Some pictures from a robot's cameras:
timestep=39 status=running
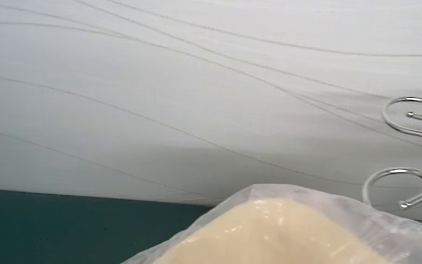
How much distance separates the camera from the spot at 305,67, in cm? 43.7
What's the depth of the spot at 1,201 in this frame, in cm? 58.6
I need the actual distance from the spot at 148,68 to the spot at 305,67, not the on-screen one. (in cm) 18.7
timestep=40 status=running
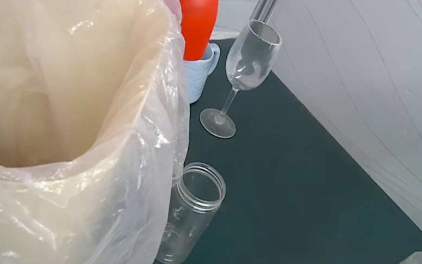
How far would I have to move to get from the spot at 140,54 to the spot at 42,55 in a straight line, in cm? 8.3
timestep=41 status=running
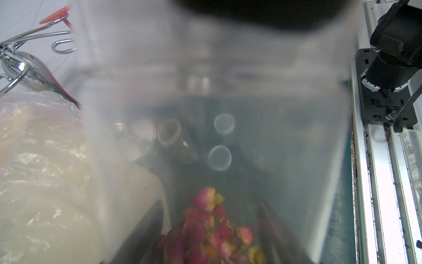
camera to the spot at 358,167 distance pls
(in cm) 26.1
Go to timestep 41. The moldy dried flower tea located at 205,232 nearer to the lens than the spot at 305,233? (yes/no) yes
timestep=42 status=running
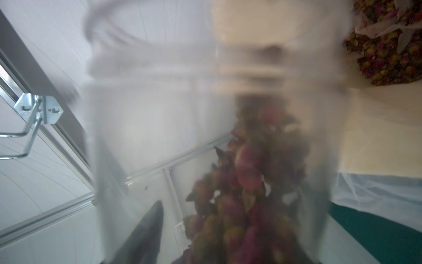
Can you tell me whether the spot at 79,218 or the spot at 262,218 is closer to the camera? spot at 262,218
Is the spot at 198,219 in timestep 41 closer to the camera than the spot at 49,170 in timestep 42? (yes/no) yes
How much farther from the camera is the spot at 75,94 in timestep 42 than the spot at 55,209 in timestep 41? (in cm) 22.4
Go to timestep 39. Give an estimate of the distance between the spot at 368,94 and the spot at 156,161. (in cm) 30.3
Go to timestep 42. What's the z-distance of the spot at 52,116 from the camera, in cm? 28.1
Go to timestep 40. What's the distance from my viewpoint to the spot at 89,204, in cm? 14.8
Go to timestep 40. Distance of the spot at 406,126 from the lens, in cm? 74.7
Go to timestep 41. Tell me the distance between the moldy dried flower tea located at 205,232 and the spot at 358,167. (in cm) 33.3
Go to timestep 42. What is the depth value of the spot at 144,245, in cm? 6.9
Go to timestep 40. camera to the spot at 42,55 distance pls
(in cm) 28.5
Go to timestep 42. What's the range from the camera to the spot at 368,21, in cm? 21.9
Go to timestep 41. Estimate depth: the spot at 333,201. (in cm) 25.0
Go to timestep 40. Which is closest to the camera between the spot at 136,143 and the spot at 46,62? spot at 136,143
